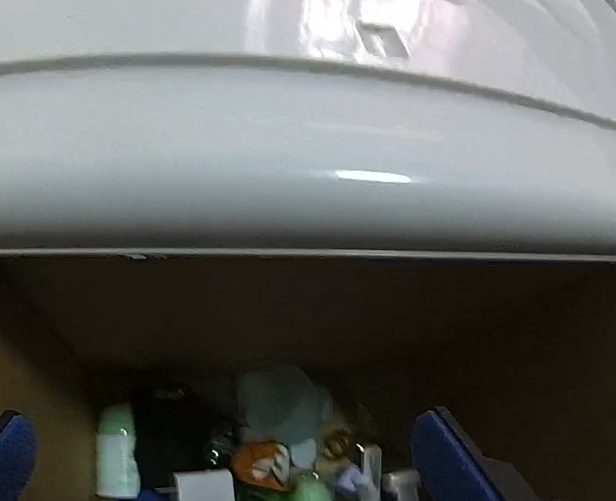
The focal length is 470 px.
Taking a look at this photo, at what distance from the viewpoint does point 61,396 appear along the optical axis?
27.0 cm

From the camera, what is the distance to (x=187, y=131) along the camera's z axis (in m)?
0.139

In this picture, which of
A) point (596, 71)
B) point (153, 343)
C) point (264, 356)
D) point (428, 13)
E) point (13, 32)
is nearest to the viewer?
point (13, 32)

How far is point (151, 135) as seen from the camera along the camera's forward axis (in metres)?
0.135

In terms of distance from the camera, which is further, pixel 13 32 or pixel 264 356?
pixel 264 356

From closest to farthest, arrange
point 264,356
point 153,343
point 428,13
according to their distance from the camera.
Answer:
point 428,13
point 153,343
point 264,356

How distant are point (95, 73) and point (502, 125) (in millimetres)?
159

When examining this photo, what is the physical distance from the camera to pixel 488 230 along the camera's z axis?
0.158 metres

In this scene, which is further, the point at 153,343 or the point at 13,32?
the point at 153,343

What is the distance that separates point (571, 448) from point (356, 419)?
0.212 metres

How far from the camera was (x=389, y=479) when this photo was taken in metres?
0.394

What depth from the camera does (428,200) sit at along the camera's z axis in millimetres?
150

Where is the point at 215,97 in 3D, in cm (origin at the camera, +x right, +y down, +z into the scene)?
(-2.9, -5.1, 15.0)

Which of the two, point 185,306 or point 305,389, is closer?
point 185,306

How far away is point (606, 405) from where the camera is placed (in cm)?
25.2

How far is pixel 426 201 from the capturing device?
15.0 cm

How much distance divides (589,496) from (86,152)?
0.344 metres

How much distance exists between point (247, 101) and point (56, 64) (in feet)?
0.236

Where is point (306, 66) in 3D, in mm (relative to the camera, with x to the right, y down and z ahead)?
(1, -69, 169)

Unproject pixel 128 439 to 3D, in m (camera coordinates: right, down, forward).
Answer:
(-0.147, 0.159, 0.353)

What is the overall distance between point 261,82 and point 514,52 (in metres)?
0.145

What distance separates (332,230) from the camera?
14.3 cm

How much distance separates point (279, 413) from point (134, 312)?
0.606ft
